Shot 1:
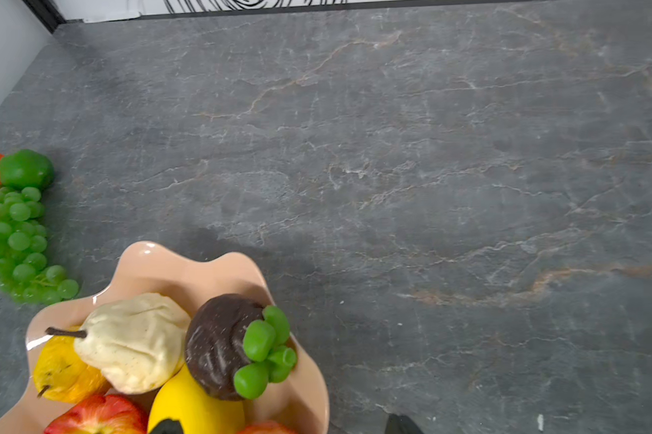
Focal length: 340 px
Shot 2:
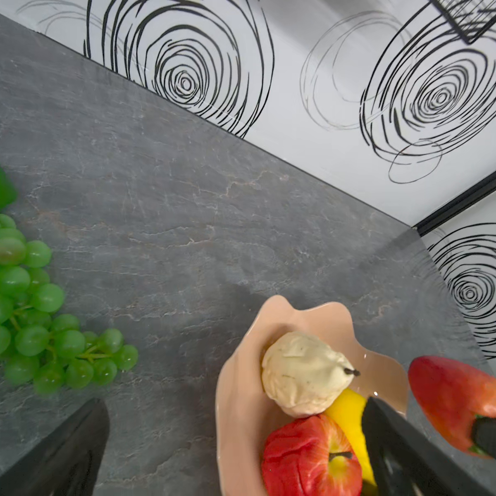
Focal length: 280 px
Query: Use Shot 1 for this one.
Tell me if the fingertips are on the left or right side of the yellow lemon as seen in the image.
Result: Right.
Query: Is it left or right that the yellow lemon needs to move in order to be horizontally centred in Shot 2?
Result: Left.
